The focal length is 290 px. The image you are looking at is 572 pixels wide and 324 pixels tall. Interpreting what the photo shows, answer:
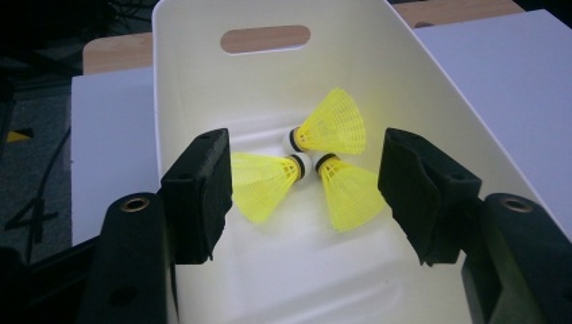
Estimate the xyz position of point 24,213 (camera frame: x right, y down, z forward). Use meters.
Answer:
(-0.821, 0.163, 0.914)

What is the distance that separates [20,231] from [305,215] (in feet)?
3.391

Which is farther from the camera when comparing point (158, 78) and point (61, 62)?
point (61, 62)

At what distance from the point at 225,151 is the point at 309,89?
24.1 cm

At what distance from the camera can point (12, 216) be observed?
35.66 inches

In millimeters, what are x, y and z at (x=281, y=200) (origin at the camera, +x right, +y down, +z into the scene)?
(-5, 38, 290)

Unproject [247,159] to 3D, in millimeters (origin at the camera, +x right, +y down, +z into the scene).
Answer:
(-35, -2, 264)

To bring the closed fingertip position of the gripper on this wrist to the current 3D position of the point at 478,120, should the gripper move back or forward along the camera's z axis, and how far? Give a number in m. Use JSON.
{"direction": "forward", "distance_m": 0.066}

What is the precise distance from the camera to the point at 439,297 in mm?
237

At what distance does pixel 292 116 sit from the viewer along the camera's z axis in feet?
1.123

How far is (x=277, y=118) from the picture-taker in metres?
0.338

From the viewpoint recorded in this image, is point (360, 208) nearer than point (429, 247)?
No

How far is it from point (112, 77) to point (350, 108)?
0.290 m

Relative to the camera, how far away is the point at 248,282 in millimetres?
247

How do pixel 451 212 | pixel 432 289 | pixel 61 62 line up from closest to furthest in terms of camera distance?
1. pixel 451 212
2. pixel 432 289
3. pixel 61 62

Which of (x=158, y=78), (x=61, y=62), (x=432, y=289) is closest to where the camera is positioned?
(x=158, y=78)

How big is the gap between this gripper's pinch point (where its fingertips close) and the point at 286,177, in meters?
0.163

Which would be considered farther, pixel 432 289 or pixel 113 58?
pixel 113 58

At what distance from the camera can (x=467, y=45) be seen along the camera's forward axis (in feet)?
1.557

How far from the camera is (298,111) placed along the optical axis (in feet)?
1.124

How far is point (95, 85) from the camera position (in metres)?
0.350

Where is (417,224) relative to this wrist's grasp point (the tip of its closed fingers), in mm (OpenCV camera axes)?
(34, 23, -22)

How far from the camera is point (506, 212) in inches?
2.66

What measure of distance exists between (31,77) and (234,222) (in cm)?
140.2

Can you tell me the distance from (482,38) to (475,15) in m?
0.096

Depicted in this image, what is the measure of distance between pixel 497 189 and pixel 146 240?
0.187m

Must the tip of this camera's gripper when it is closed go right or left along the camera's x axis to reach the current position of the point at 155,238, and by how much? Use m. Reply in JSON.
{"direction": "left", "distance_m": 0.032}
